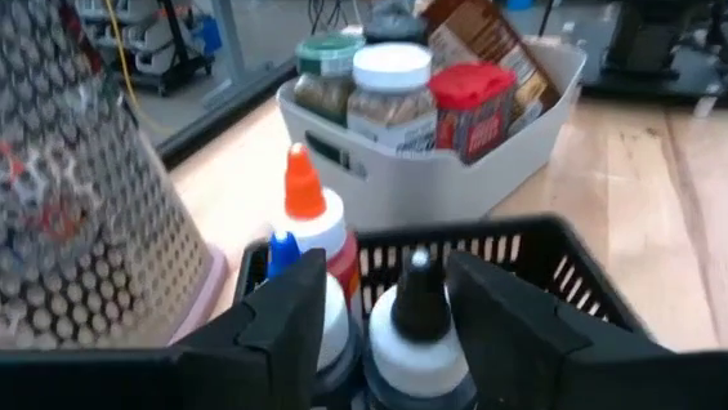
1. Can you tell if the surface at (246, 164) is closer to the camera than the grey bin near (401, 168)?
no
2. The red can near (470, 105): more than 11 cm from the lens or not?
yes
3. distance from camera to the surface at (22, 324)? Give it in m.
0.155 m
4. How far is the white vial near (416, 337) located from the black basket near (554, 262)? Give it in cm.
11.6 cm
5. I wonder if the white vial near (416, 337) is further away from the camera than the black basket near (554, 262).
no
